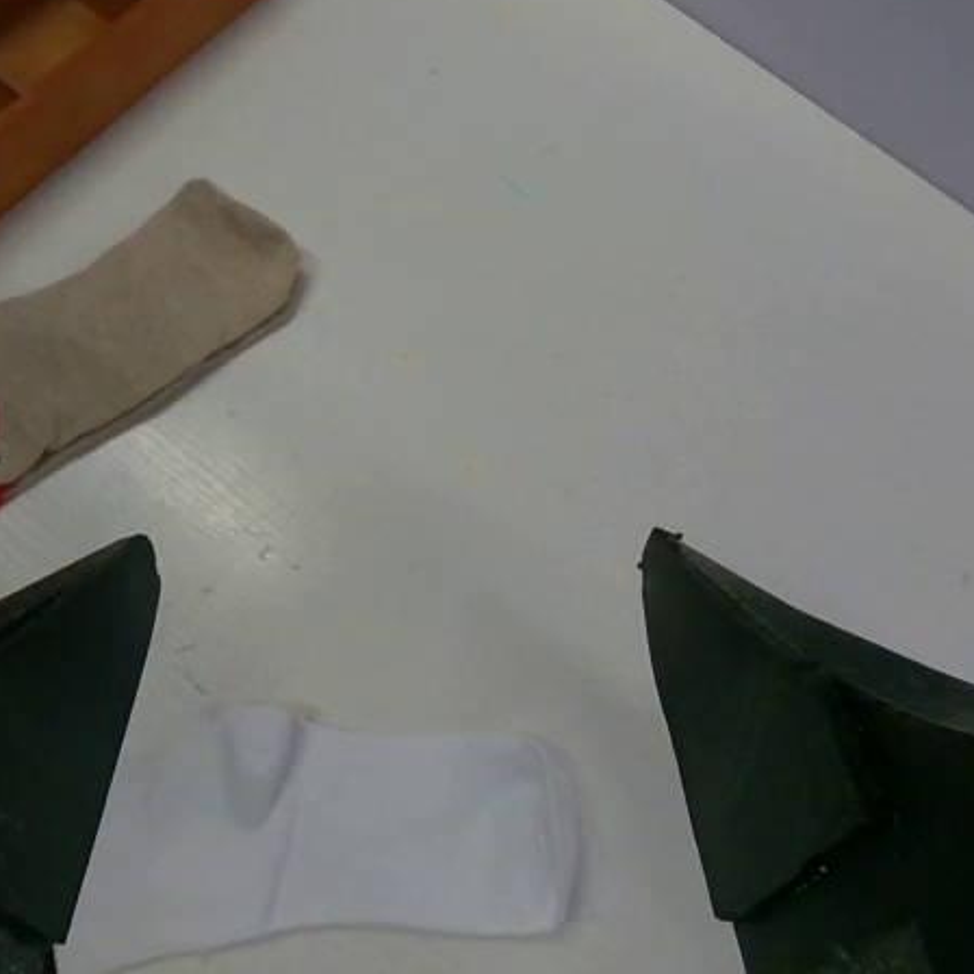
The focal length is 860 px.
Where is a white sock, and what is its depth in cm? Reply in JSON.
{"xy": [274, 823], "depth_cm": 36.1}
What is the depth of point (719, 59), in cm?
51.8
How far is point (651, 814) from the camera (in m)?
0.379
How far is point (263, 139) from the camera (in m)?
0.465
